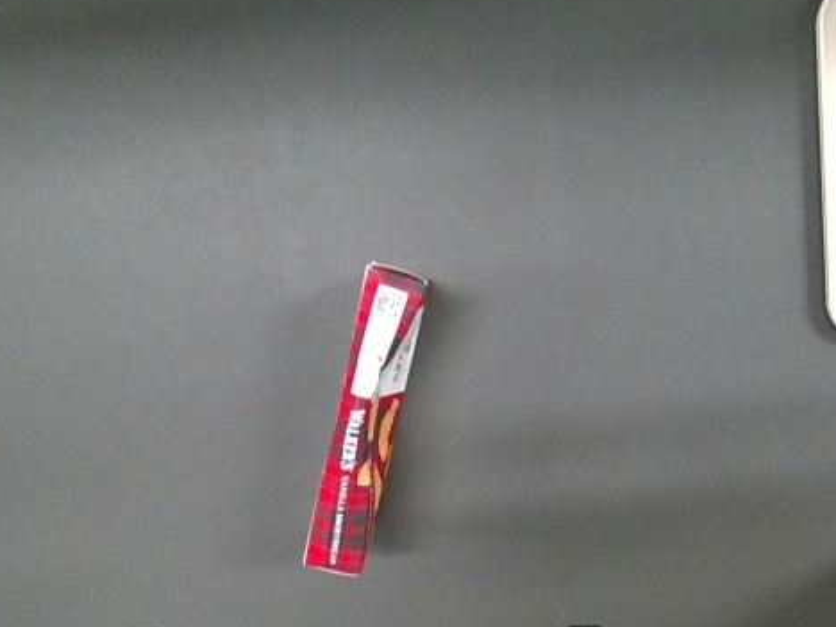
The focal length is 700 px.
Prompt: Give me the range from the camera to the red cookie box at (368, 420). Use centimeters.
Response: 50.3 centimeters.

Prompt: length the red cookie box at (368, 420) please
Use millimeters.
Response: 226 millimeters.

